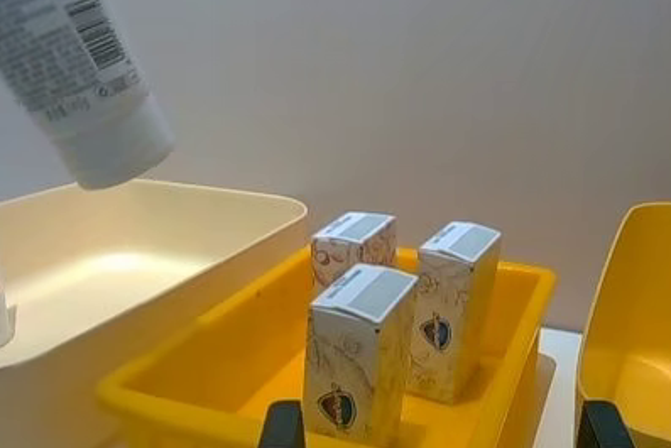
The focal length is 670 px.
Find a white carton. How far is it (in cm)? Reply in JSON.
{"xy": [457, 259], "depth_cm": 37.6}
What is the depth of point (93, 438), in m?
0.354
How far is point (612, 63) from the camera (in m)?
0.452
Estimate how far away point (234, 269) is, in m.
0.443
